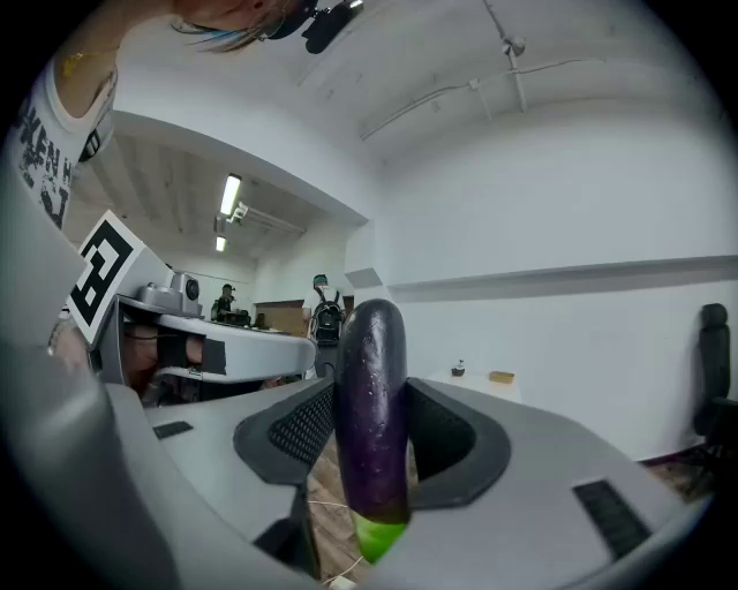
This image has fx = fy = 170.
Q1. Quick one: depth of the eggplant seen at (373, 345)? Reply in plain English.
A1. Looks like 0.3 feet.

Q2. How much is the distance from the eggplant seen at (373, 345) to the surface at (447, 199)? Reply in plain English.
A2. My estimate is 5.8 feet.

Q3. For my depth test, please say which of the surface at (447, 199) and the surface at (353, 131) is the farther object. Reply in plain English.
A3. The surface at (353, 131) is deeper.

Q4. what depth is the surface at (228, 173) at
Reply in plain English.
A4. I'd say 5.9 feet.

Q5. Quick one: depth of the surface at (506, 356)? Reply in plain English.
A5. Depth: 3.5 feet.

